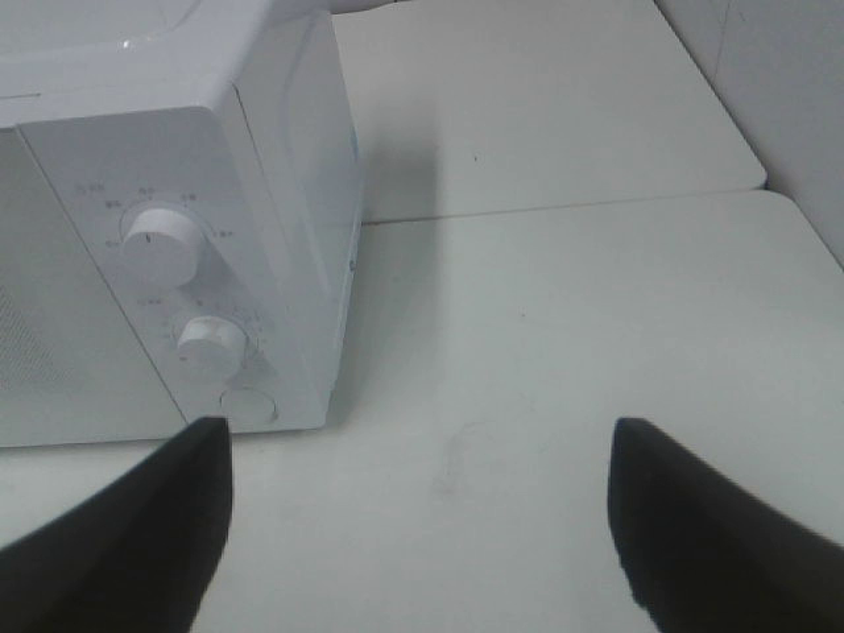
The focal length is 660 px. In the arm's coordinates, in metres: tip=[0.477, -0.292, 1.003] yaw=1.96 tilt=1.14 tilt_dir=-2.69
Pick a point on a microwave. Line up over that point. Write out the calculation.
Microwave: pixel (170, 263)
Going straight down, the gripper lands: below the picture
Offset right in the picture ≈ -0.135 m
Offset up in the picture ≈ 0.181 m
Picture right, in the arm's axes = (cos(yaw), sin(yaw)) = (cos(1.96), sin(1.96)) = (-0.379, 0.925)
Picture up, in the arm's axes = (-sin(yaw), cos(yaw)) = (-0.925, -0.379)
Move = offset right × picture right + offset up × picture up = -0.135 × (-0.379, 0.925) + 0.181 × (-0.925, -0.379) = (-0.116, -0.193) m
New position = tip + move = (0.477, -0.292) + (-0.116, -0.193) = (0.361, -0.485) m
Length of the move = √((-0.116)² + (-0.193)²) = 0.225 m
Already lined up (within 0.02 m)? 0.225 ≥ 0.02, so no
